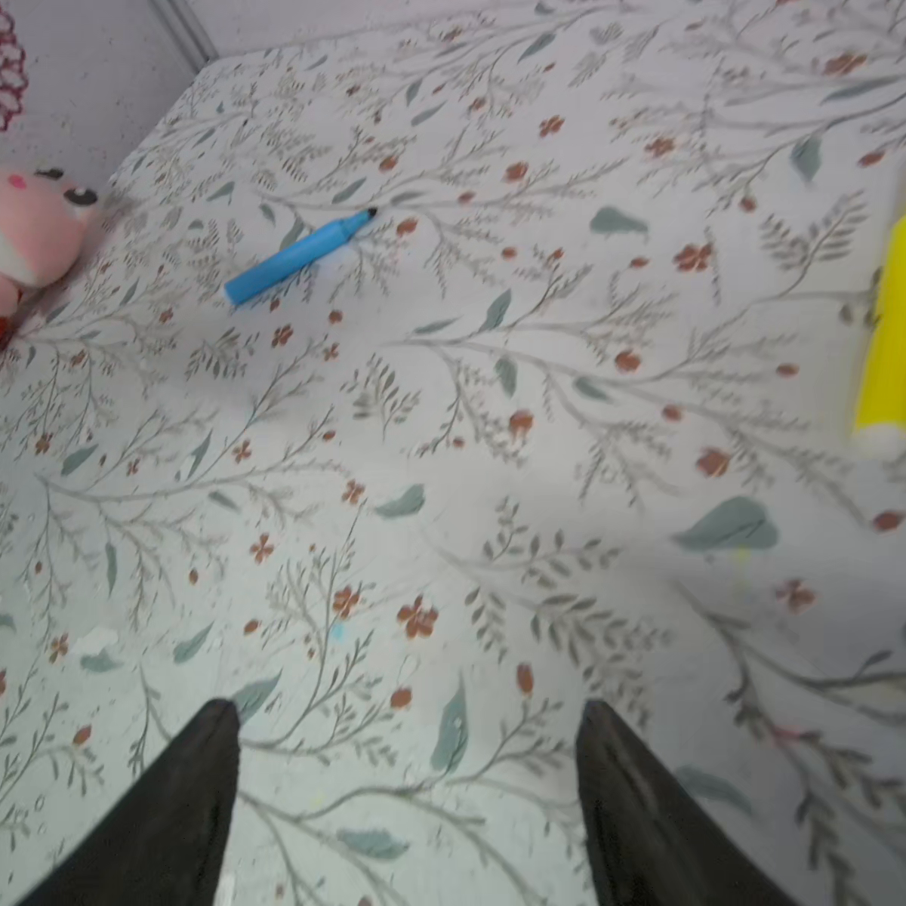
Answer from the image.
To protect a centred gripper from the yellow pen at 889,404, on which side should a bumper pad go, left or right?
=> right
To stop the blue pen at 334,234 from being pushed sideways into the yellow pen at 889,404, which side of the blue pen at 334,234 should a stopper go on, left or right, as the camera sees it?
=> right
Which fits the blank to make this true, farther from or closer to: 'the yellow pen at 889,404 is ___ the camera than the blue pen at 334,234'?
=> closer to
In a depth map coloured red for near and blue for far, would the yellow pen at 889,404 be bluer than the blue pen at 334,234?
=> no
